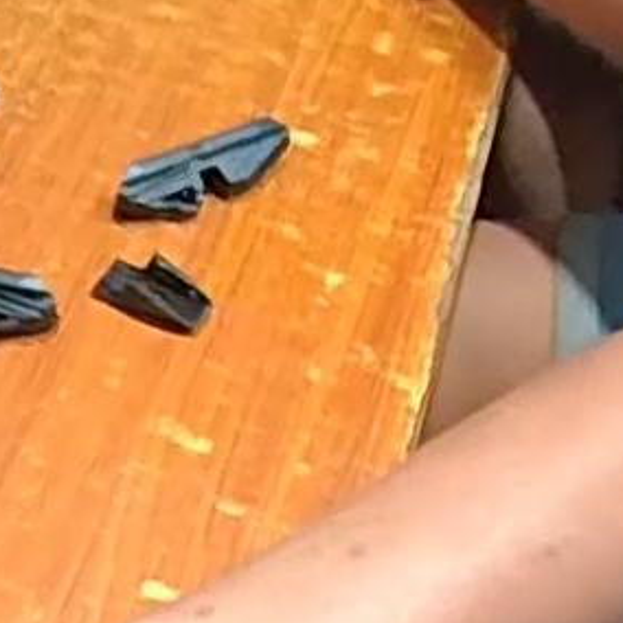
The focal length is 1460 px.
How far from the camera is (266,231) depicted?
55.0 cm

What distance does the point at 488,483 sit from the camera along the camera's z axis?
353 millimetres

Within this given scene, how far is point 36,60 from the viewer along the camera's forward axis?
606mm

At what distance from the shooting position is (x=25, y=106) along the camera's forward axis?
1.926ft

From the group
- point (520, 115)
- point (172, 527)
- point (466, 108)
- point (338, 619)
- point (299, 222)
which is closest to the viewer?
point (338, 619)

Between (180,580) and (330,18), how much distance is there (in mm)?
295

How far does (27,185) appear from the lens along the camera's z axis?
55.7cm

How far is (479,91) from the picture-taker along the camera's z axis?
622mm

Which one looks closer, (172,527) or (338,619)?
(338,619)

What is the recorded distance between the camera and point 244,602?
1.100ft

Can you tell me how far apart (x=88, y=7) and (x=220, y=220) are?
143 mm

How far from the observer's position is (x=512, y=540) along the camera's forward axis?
1.138ft

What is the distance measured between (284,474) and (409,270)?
0.351 ft

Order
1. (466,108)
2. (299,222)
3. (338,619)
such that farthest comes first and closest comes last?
(466,108), (299,222), (338,619)

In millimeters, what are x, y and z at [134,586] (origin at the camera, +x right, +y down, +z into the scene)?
(-54, 83, 444)

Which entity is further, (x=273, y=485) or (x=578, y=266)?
(x=578, y=266)

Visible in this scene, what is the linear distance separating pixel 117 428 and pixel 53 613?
7.0 cm

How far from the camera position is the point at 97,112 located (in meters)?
0.589

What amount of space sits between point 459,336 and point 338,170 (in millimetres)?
113

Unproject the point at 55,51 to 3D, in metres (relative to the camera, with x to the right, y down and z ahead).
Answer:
(-0.109, -0.111, 0.611)

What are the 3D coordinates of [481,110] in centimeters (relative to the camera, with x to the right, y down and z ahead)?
(7.1, -8.4, 61.1)

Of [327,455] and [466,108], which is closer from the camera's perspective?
[327,455]

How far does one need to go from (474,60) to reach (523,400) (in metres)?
0.290
